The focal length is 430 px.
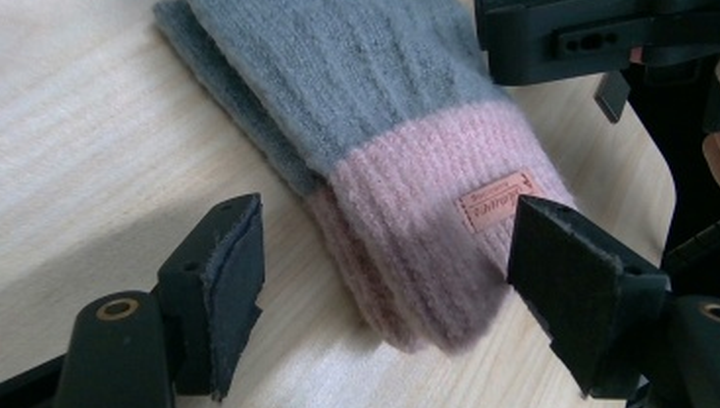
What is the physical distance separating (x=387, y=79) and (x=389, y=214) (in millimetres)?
41

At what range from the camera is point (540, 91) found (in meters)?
0.220

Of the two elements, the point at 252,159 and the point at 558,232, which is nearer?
the point at 558,232

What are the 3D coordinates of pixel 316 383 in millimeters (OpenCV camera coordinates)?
(-12, 48, 114)

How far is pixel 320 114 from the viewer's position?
111mm

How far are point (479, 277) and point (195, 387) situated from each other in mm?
64

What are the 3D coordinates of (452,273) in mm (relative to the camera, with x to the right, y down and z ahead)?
(24, 18, 110)

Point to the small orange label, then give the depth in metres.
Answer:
(497, 201), 0.111 metres

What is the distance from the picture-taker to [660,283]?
0.212ft

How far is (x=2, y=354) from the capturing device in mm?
81

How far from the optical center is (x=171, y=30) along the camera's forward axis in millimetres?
111

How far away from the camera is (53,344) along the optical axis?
0.085 meters

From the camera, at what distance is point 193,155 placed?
11.1cm

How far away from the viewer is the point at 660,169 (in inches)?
10.94

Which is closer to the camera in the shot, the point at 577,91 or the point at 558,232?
the point at 558,232

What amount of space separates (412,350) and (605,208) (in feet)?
0.533

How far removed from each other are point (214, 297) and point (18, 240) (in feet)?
0.173

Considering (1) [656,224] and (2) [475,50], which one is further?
(1) [656,224]
